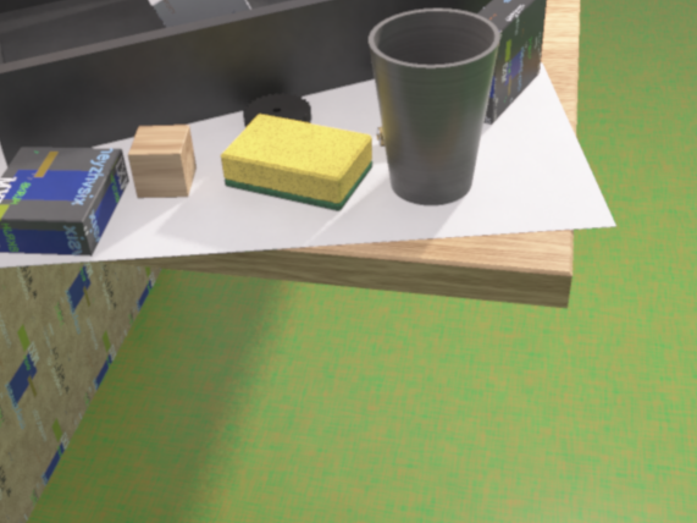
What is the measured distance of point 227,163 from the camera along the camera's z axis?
63.3 centimetres

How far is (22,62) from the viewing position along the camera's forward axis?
649 mm

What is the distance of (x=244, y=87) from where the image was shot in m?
0.72

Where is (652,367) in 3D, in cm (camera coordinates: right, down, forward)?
(56.3, 19.6, 177.9)

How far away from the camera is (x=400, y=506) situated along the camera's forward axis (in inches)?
61.26

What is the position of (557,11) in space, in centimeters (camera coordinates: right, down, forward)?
(18.2, -21.9, 83.5)

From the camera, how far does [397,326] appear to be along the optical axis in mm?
1889

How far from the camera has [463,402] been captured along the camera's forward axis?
1.73 metres

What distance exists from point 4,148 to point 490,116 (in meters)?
0.36

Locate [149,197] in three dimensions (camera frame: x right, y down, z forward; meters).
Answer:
(-0.138, -0.045, 0.642)

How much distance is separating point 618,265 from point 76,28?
143.0 cm

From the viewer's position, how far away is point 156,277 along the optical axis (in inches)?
80.23

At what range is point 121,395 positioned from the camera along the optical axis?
177.1cm

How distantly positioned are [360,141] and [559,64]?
0.713 ft

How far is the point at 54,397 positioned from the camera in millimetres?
1612

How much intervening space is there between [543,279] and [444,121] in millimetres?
112
